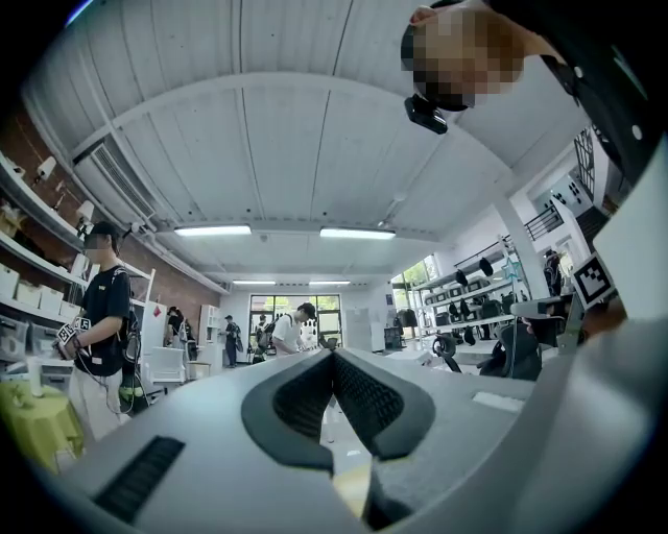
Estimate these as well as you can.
Is the separation between point column 192, row 215 and the camera under 4 m?
1. Yes 2. No
1. Yes

Which is closer: point column 349, row 218, point column 265, row 204?
1. point column 349, row 218 2. point column 265, row 204
2. point column 265, row 204

I wonder if point column 323, row 268 is further away from the camera than point column 228, row 238.
1. No 2. Yes
2. Yes

Depth estimate for point column 431, row 138, please.
1. 0.89 m 2. 1.26 m
2. 1.26 m

